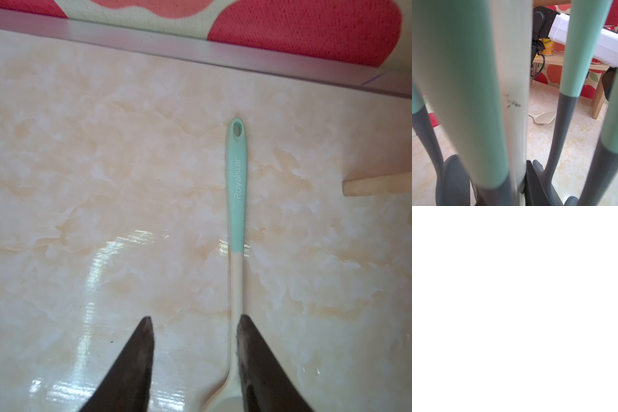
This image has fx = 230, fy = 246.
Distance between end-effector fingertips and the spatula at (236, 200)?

135 mm

